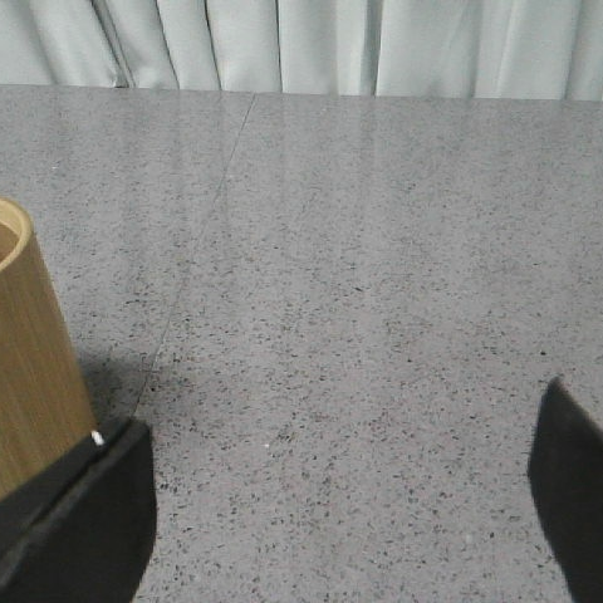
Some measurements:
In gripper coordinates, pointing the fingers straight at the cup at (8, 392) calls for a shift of 132 millimetres left and 57 millimetres down.
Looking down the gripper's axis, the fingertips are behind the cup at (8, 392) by 122 millimetres.
